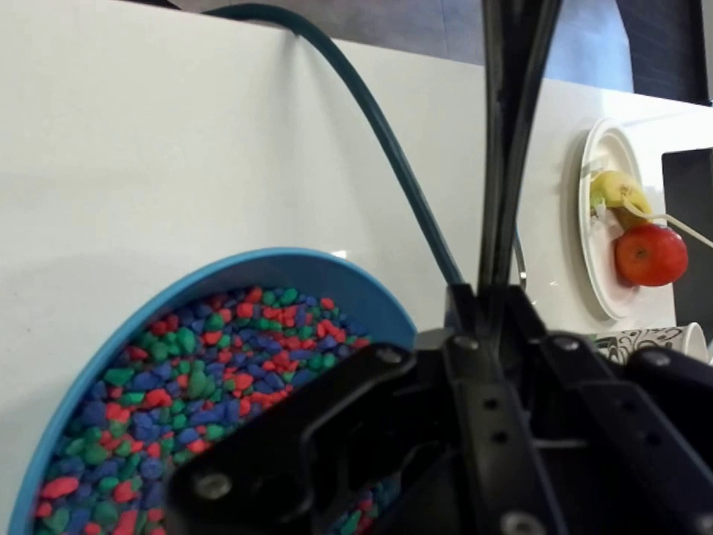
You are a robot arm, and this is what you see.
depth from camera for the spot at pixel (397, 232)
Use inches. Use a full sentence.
Along the camera's viewing axis, the spot at pixel (397, 232) is 13.4 in out.
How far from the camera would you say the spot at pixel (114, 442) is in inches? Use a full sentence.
In camera coordinates, the spot at pixel (114, 442) has a depth of 6.9 in.
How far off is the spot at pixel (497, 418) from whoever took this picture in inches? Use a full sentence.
From the lens, the spot at pixel (497, 418) is about 3.7 in away.
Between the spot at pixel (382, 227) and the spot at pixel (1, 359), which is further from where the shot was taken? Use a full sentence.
Checking the spot at pixel (1, 359) against the spot at pixel (382, 227), the farther from the camera turns out to be the spot at pixel (382, 227).
